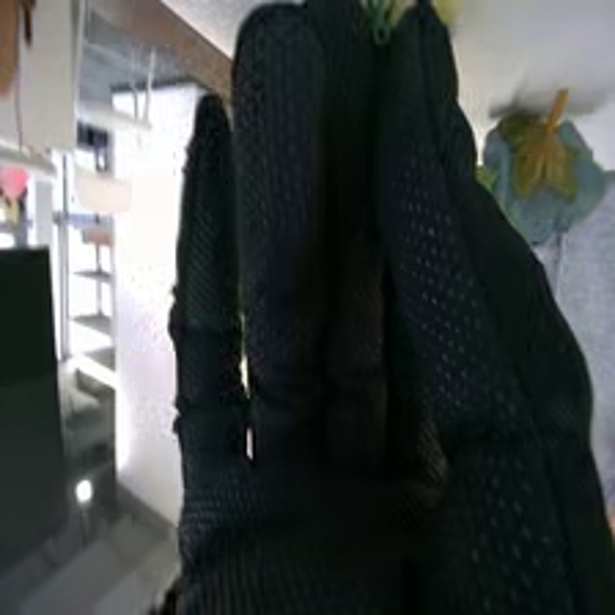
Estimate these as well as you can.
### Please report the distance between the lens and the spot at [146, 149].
Depth: 104.1 inches.

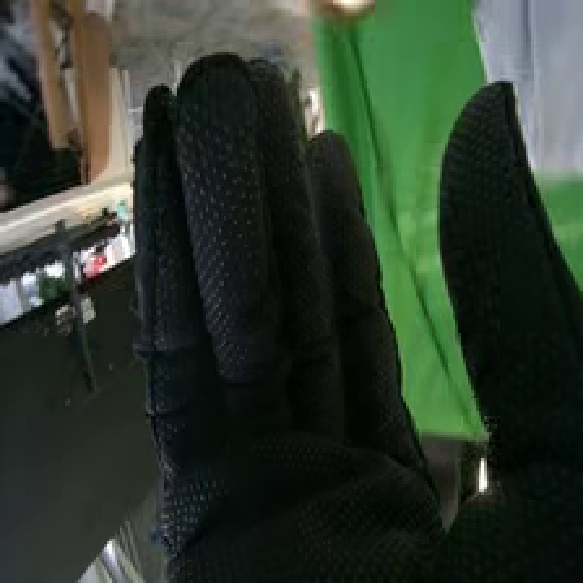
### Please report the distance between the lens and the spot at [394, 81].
Depth: 50.1 inches.

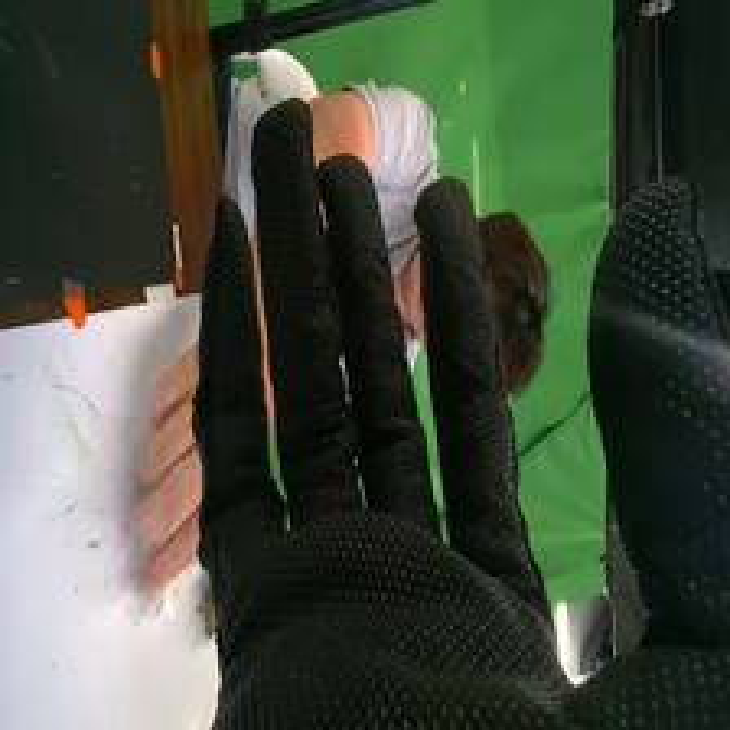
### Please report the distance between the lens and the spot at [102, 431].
Depth: 9.5 inches.

